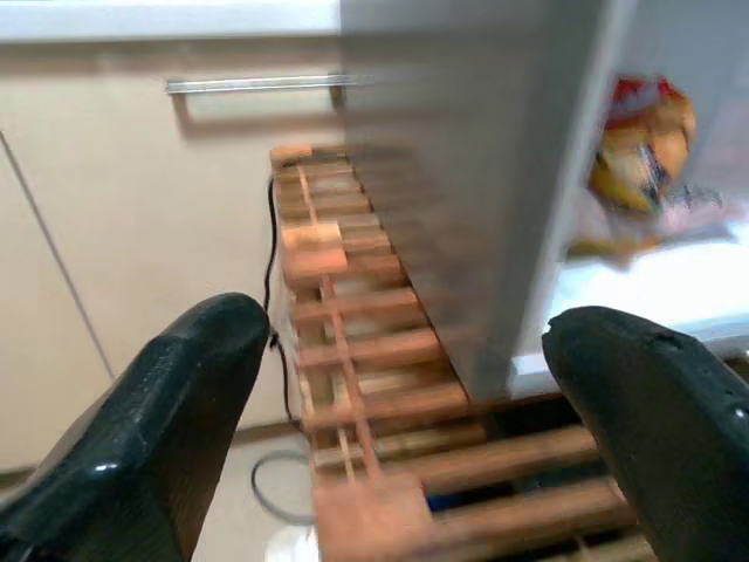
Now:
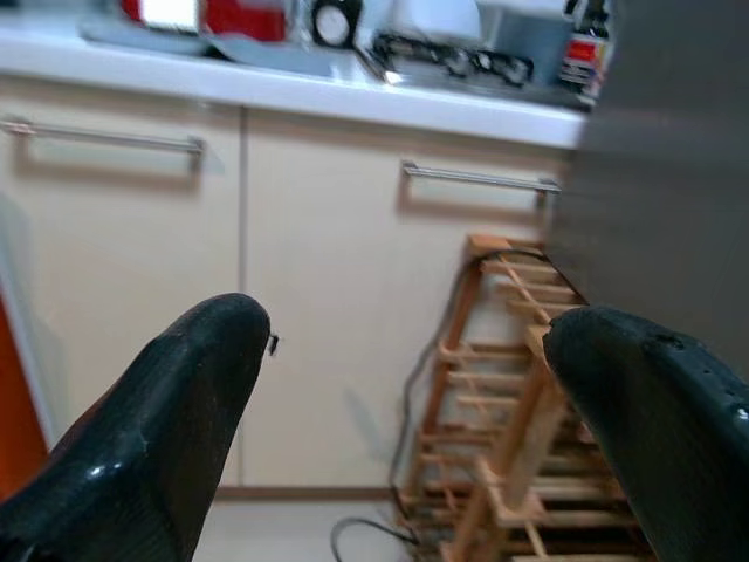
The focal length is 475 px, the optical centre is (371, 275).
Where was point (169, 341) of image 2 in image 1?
on the gripper
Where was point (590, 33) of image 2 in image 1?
out of view
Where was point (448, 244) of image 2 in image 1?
[250, 161]
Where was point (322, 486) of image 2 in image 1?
hidden
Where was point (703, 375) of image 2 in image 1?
on the gripper
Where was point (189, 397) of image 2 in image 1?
on the gripper
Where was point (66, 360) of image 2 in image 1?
out of view
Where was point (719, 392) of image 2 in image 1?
on the gripper
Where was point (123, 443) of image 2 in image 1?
on the gripper
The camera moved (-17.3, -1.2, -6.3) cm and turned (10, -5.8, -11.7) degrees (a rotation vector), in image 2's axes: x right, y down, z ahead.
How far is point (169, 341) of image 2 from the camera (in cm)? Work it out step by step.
Same point in image 1: it moves with the camera, so can't triangulate
Depth by eye ≈ 7.3 cm
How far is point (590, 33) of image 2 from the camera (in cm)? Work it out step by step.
Same point in image 1: out of view, so can't triangulate
Depth by eye ≈ 85.3 cm
